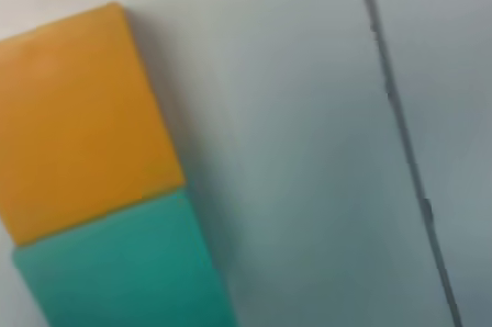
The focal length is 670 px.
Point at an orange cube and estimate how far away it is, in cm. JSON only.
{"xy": [53, 111], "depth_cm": 14.4}
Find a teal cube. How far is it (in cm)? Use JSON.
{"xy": [126, 286], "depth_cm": 16.1}
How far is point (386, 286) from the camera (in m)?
0.20
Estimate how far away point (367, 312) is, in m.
0.20
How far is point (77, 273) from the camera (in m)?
0.16
